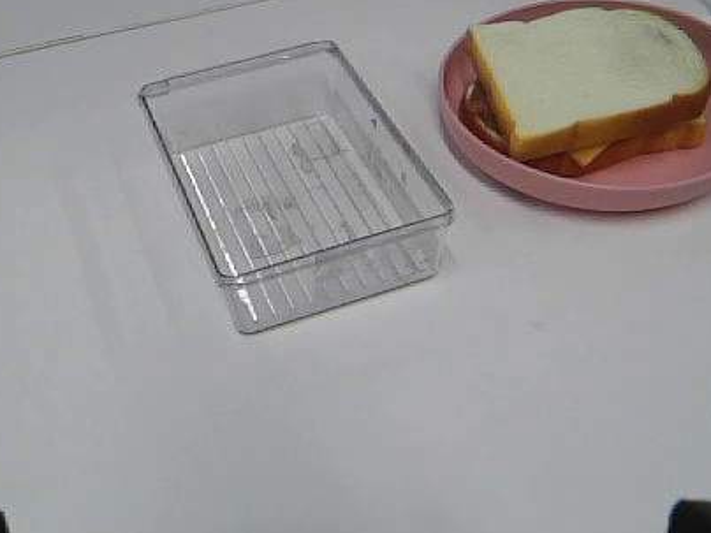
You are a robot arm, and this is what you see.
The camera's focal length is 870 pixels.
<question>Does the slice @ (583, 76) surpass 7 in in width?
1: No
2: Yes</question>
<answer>1</answer>
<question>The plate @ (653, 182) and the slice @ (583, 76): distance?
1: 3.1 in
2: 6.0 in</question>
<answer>1</answer>
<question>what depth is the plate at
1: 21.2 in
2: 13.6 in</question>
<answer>1</answer>
